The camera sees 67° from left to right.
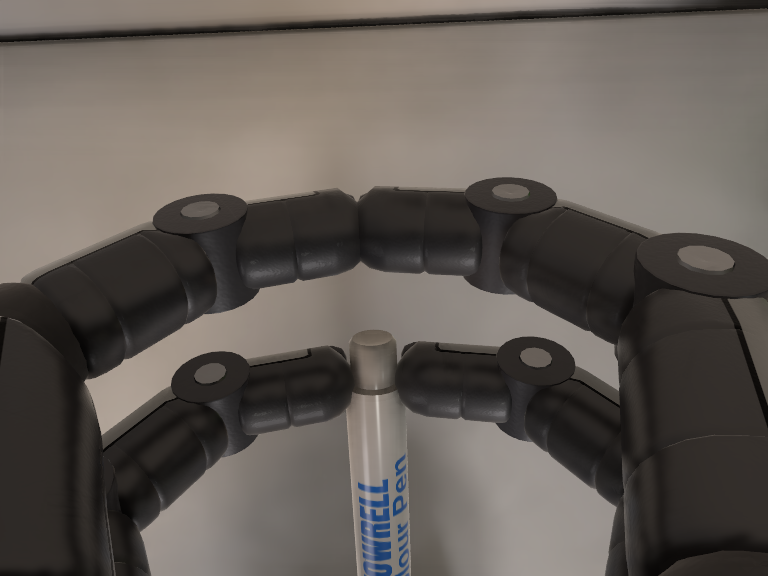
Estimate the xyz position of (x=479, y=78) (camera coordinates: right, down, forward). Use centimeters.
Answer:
(3.4, -7.4, 20.5)

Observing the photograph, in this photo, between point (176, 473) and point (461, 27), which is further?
point (461, 27)

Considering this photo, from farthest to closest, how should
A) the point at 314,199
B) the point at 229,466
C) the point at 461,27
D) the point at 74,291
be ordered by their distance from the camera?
the point at 229,466, the point at 461,27, the point at 314,199, the point at 74,291

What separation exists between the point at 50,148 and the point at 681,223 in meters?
0.232

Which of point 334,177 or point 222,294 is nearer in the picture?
point 222,294

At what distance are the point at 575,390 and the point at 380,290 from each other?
11.6 cm

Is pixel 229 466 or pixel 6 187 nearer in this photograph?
pixel 6 187

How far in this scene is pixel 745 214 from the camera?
21.6 centimetres

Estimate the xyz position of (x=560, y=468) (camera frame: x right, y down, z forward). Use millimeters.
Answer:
(72, 74, 237)

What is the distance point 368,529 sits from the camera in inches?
5.33

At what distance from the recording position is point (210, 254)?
3.79 inches

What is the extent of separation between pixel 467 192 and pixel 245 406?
0.201ft

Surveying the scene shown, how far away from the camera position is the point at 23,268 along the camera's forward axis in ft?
0.710

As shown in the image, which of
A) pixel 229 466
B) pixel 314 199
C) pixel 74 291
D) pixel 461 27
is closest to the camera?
pixel 74 291

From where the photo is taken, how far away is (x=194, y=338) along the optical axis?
22.3 cm

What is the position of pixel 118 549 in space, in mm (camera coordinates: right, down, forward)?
(-41, 40, 89)

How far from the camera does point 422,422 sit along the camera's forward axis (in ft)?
0.761

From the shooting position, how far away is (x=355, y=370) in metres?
0.125

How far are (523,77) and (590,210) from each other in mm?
126

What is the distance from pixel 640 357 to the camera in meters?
0.069

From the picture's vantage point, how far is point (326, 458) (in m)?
0.235

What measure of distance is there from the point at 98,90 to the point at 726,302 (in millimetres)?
207

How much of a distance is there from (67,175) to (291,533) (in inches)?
6.49
